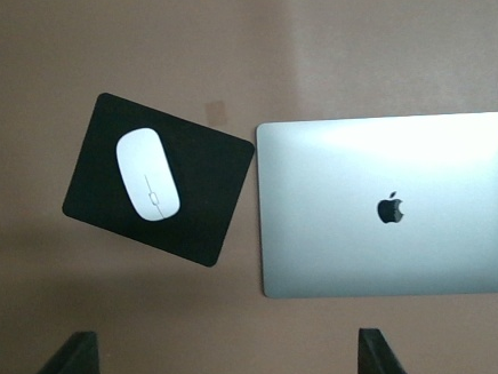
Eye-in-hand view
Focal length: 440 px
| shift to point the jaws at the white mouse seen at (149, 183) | 4.7 inches left / 0.7 inches up |
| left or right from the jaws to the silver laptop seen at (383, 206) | Right |
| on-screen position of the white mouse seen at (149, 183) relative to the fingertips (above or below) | Above |
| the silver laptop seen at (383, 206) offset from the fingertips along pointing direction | 14.1 inches |
